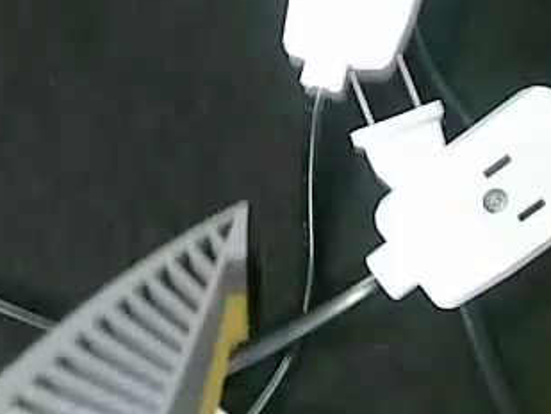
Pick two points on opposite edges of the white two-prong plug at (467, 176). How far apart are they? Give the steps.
Actual size ≈ 4.7 cm
Edge pixels: (425, 106), (521, 265)
Size in the image = √((521 − 425)² + (265 − 106)²) = 186 px
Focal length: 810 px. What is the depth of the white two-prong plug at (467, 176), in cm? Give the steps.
Depth = focal length × actual size ÷ size in the image = 810 × 4.7 ÷ 186 = 20.5 cm
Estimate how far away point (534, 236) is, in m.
0.183
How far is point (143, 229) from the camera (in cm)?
21.8
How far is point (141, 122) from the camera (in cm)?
22.6
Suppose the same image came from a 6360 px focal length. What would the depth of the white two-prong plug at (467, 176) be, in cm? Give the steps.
Depth = focal length × actual size ÷ size in the image = 6360 × 4.7 ÷ 186 = 160.7 cm
